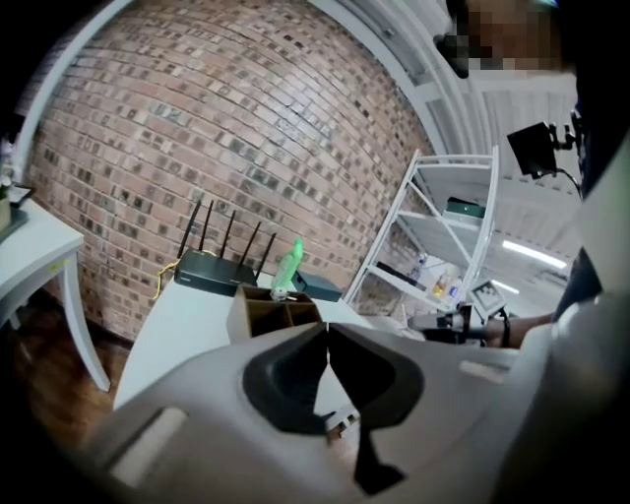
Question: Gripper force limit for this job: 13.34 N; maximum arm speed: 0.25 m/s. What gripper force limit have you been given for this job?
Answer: 13.34 N

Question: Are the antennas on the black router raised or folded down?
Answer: The router's antennas are raised.

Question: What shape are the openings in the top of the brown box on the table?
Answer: Rectangular

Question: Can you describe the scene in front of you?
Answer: I see a white table against a brick wall, holding a black router with several antennas, a divided brown box and a green bottle. A white shelving unit with various items stands to the right, and part of a person is visible at the right edge. Black gripper jaws are in the foreground.

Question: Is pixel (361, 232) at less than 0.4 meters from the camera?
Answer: no

